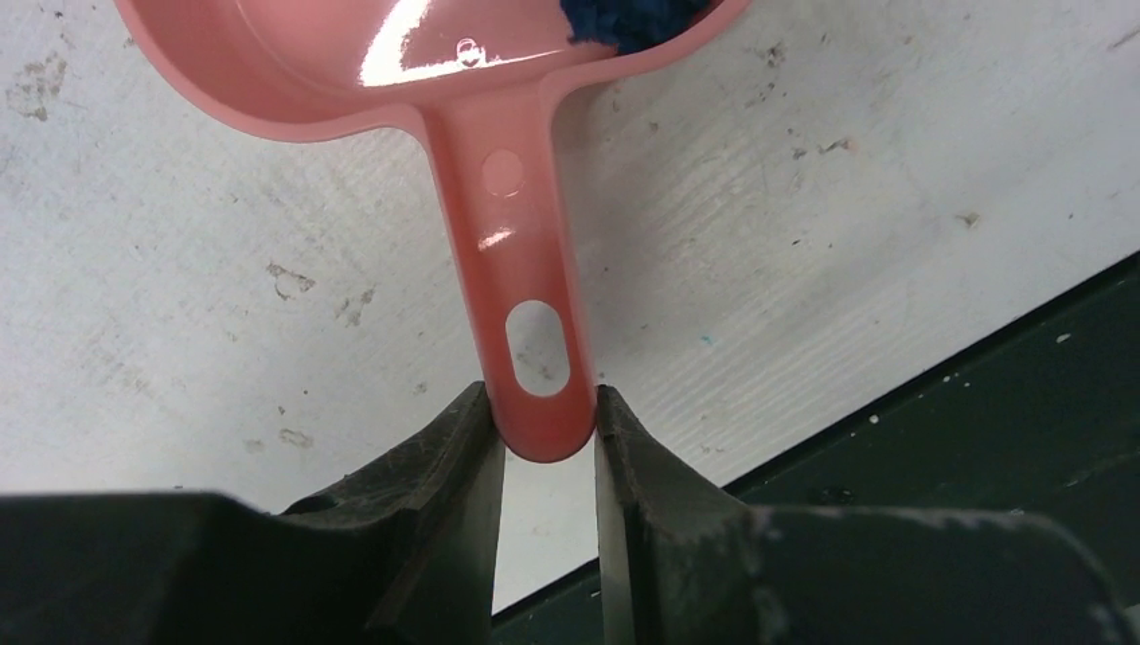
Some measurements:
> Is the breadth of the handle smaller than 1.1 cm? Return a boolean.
false
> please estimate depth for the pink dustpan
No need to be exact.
15 cm
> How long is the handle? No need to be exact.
8 cm
